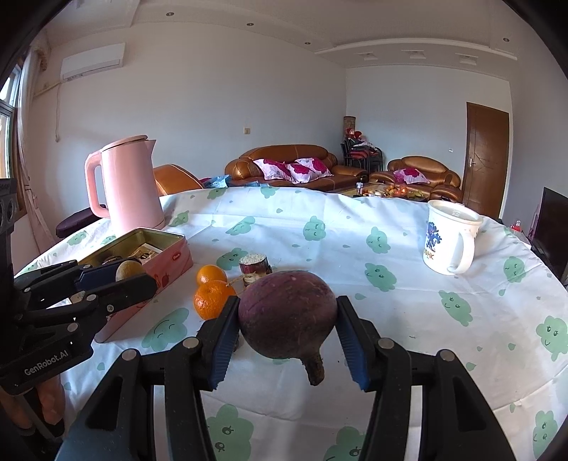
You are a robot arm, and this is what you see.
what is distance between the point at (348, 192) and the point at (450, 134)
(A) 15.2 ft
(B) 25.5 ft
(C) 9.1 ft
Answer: (C)
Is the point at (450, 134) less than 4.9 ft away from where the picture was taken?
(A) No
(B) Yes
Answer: (A)
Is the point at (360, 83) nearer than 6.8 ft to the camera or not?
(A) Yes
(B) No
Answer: (B)
